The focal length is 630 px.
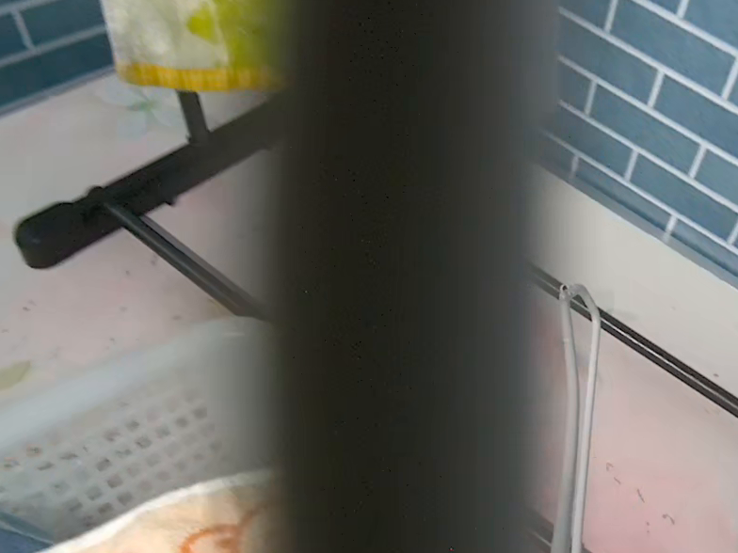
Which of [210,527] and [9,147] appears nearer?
[210,527]

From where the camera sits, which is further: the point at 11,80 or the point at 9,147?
the point at 11,80

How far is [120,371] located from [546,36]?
1.544 feet

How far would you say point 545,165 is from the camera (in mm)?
690

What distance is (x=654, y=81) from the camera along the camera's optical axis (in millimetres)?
571

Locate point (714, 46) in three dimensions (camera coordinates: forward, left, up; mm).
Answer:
(512, -298, 189)

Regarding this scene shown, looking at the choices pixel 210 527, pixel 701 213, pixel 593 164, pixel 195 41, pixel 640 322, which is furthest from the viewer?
pixel 593 164

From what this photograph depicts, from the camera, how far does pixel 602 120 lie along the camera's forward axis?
0.633 m

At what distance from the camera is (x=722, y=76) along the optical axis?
0.518 m

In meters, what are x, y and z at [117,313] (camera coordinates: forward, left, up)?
(0.545, 0.177, -0.030)

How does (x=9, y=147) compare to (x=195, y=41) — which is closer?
(x=195, y=41)

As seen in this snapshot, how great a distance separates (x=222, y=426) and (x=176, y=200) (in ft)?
0.860

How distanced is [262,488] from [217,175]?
0.361 m

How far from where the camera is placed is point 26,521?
378 mm

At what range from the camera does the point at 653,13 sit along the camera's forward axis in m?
0.544

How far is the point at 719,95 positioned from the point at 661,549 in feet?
1.234

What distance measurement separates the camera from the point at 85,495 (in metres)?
0.392

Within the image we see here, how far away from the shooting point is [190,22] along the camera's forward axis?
0.422 metres

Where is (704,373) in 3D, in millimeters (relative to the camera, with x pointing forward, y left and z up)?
(489, -286, -76)

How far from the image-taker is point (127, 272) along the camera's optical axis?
1.875 ft

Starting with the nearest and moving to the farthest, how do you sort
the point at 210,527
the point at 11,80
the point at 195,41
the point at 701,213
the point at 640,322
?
the point at 210,527, the point at 195,41, the point at 640,322, the point at 701,213, the point at 11,80

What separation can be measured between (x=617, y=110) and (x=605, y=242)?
0.412 feet

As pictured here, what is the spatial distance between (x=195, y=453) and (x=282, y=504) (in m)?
0.092
